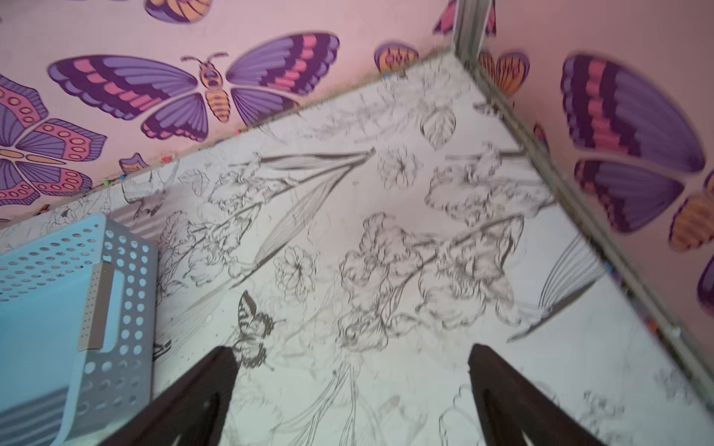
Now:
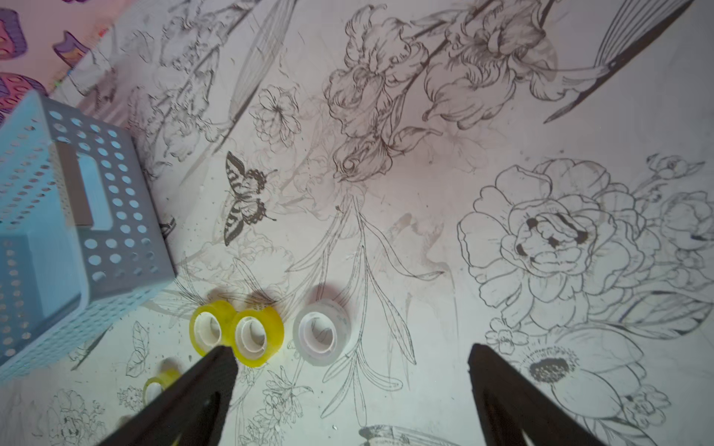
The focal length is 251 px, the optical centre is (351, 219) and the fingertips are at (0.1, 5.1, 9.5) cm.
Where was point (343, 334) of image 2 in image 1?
out of view
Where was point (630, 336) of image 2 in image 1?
out of view
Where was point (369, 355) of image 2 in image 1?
out of view
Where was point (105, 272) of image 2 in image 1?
[90, 401]
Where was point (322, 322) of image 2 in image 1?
out of view
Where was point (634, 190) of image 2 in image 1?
[579, 420]
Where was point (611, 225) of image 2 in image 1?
out of view
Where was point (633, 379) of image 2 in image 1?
out of view
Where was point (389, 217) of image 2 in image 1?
[380, 394]
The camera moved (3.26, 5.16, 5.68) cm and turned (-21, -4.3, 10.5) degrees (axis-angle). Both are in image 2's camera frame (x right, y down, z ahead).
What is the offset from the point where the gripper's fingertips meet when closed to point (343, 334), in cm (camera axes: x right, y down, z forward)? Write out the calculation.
In image 1: out of view, so can't triangulate
Depth by eye ≈ 21.3 cm
Right of the camera ≈ -0.7 cm
Down from the camera ≈ 9.1 cm
From the fingertips = (right, down, depth) − fingertips = (-0.7, 9.1, 21.3) − (0.1, 5.1, 9.5) = (-0.8, 4.0, 11.8) cm
Between the fingers? no
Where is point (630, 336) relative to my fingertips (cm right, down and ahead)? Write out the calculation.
In image 1: out of view, so can't triangulate
Depth by eye ≈ 15.6 cm
Right of the camera ≈ 17.4 cm
Down from the camera ≈ 6.8 cm
From the fingertips = (right, down, depth) − fingertips = (17.4, 6.8, 15.6) − (0.1, 5.1, 9.5) = (17.3, 1.7, 6.1) cm
Between the fingers? no
